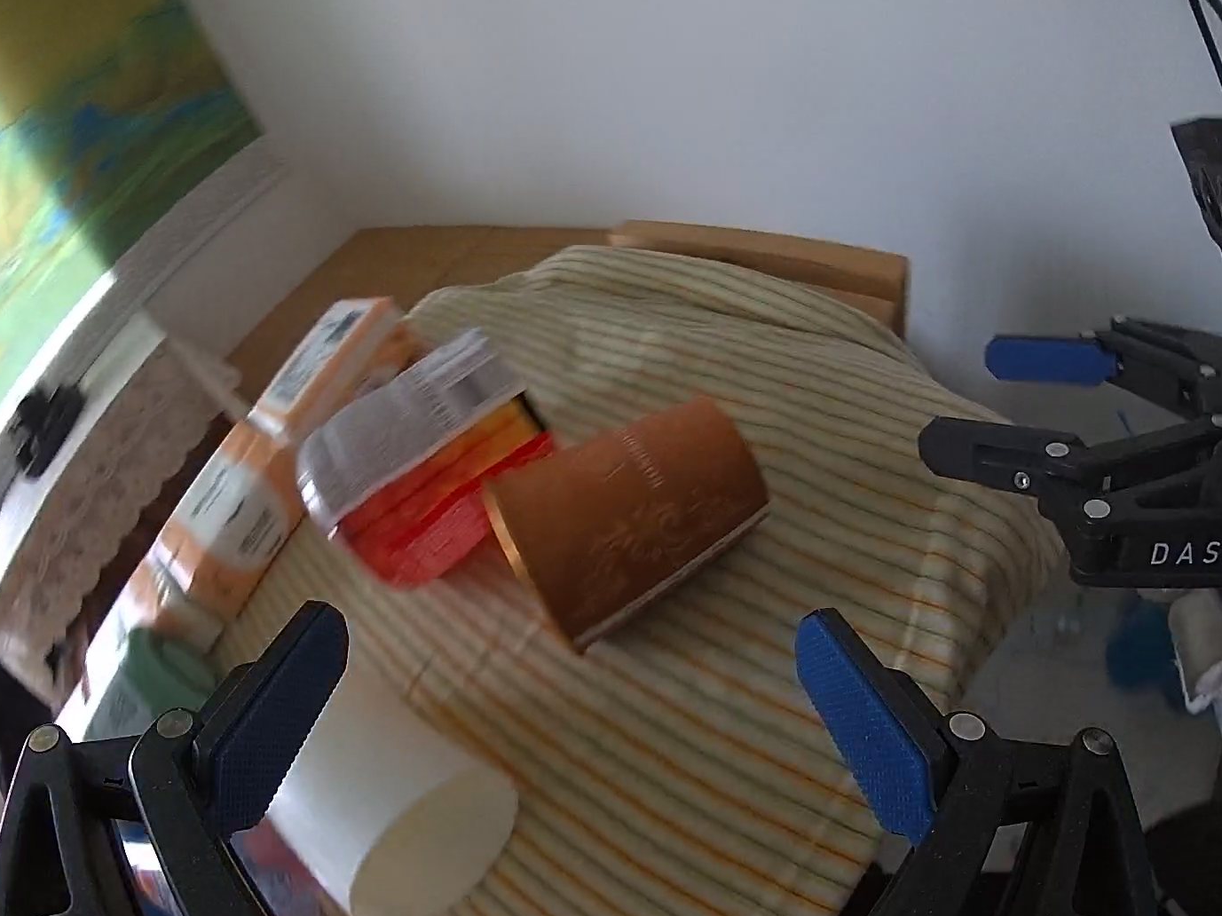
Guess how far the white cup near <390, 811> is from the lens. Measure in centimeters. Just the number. 11.8
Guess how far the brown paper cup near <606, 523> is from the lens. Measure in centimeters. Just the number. 16.6
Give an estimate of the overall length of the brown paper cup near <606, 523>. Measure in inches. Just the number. 3.4
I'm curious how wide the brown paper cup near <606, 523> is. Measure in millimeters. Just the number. 55
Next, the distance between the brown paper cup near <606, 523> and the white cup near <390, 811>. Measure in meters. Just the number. 0.108
